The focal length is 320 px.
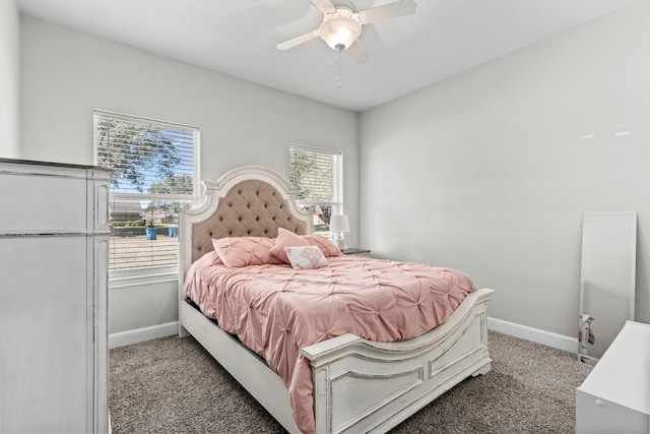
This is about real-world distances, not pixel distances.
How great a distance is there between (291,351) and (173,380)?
4.22 feet

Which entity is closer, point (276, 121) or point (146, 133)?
point (146, 133)

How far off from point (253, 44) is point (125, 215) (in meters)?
1.94

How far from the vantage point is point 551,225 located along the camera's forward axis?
9.14 ft

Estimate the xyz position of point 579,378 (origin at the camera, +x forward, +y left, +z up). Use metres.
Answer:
(2.22, -1.79, -1.14)

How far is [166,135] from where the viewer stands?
10.2 ft

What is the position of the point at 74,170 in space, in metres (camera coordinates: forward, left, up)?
(1.00, 0.80, 0.15)

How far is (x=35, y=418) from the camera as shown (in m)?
0.96

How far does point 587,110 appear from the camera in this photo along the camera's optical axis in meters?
2.58

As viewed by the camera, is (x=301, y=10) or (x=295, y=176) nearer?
(x=301, y=10)

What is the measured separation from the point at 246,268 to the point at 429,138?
2.60m

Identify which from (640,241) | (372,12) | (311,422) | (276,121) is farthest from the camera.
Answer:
(276,121)

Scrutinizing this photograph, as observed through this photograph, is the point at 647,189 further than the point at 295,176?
No

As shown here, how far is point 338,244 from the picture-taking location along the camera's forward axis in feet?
13.7

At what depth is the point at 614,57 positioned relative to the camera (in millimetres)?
2443

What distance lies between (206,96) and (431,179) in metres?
2.65

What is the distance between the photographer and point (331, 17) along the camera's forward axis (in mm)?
2051

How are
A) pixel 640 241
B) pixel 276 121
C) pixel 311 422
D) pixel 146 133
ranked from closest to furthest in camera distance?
1. pixel 311 422
2. pixel 640 241
3. pixel 146 133
4. pixel 276 121

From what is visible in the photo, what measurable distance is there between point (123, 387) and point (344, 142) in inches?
144

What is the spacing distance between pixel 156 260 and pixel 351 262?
74.0 inches

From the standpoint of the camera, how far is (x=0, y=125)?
1.75 m

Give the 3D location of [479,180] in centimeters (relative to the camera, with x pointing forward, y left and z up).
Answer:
(329, -161, 38)

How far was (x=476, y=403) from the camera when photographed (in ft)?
6.29
